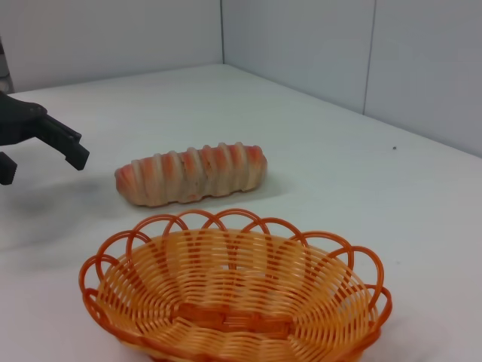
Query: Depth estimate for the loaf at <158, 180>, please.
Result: About 41.3 cm.
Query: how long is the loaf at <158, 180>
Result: About 14.4 cm.
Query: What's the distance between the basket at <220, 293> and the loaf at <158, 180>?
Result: About 15.0 cm.
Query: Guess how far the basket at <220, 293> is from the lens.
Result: About 29.8 cm.
